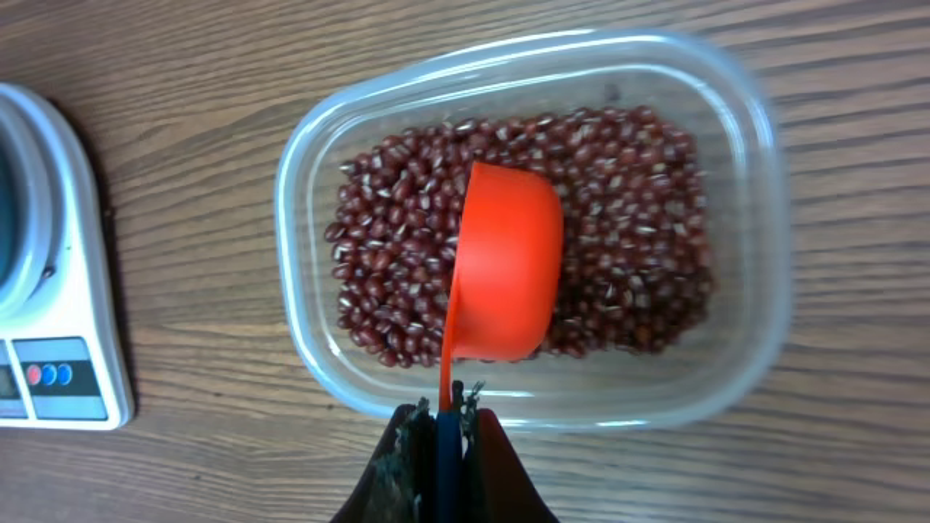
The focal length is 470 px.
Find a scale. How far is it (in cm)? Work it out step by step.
Location: (66, 391)
Edge pixels: (66, 121), (66, 427)
Size in pixels = 427 - 121 = 306 px
Actual size ~ 19.1 cm
Depth = focal length * actual size / size in pixels = 470 * 19.1 / 306 = 29.3 cm
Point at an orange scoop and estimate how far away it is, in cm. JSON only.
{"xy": [509, 256], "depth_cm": 12.2}
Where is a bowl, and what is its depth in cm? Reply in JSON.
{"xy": [544, 397], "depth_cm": 21.8}
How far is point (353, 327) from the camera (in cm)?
19.2
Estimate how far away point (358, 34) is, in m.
0.233
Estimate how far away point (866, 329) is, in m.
0.178
